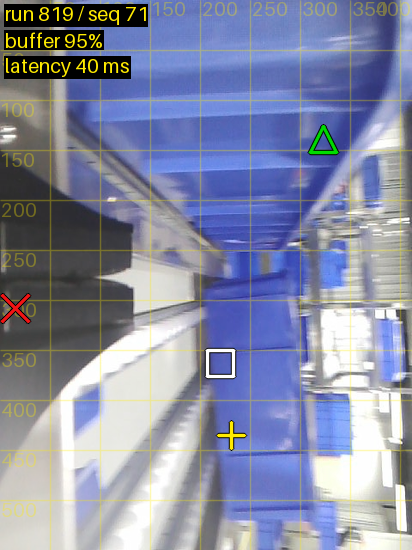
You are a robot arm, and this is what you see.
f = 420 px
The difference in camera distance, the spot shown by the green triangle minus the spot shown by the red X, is 0.20 m.
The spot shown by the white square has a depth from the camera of 0.80 m.
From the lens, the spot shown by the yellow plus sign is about 0.79 m away.
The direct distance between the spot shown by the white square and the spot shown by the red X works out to 0.74 m.
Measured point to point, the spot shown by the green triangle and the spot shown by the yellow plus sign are 0.65 m apart.
